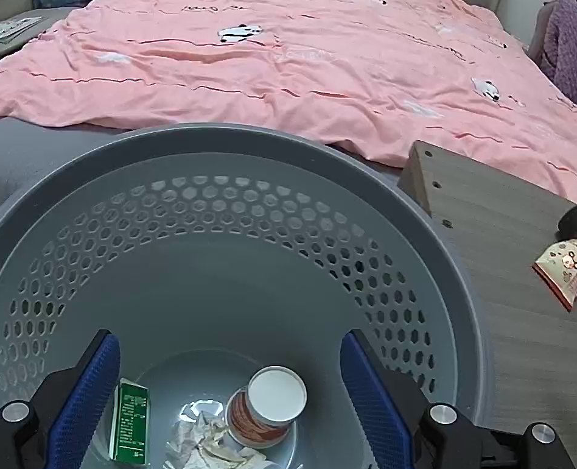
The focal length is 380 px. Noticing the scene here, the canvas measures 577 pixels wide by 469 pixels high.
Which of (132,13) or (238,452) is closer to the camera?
(238,452)

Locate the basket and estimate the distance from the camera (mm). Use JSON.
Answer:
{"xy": [82, 176], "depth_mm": 193}

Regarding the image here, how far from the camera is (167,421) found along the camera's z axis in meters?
0.32

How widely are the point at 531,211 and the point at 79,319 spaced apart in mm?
384

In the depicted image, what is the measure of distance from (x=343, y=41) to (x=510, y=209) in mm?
598

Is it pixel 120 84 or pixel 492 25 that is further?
pixel 492 25

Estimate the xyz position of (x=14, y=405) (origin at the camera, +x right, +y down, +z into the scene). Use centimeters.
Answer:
(-6.1, 3.9, 6.2)

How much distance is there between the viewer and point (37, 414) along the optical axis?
0.211 feet

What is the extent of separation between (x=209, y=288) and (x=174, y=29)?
64.0cm

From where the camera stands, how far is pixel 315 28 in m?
0.76

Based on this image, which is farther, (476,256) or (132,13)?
(132,13)

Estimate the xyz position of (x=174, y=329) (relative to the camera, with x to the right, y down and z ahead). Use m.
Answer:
(-0.105, 0.089, 0.331)

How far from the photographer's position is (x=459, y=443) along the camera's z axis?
66mm

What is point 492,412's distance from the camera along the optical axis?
0.14 metres

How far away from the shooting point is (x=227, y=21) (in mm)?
745

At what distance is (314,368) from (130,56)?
1.906ft

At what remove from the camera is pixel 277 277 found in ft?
0.99

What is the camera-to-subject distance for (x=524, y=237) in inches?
10.36
